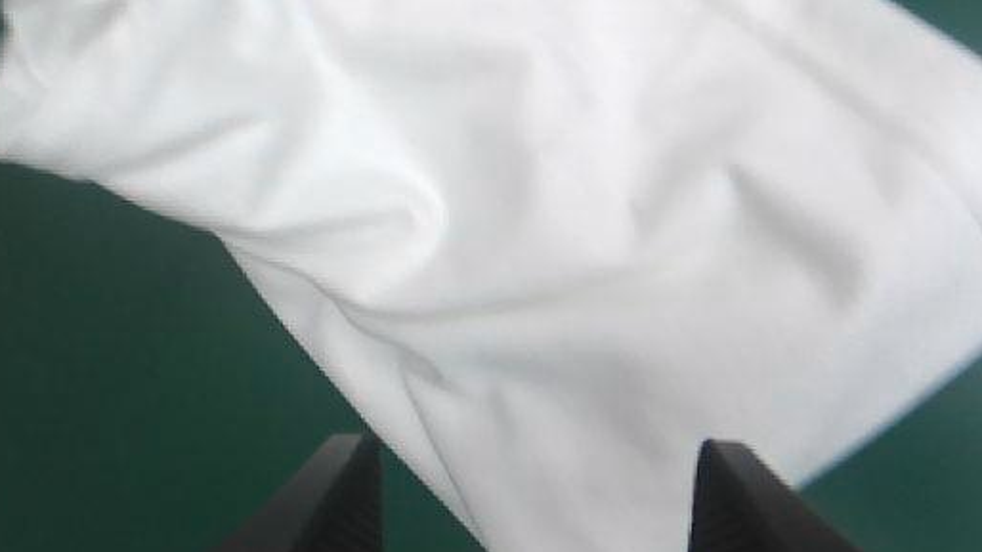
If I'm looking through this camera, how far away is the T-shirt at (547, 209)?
10.1 in
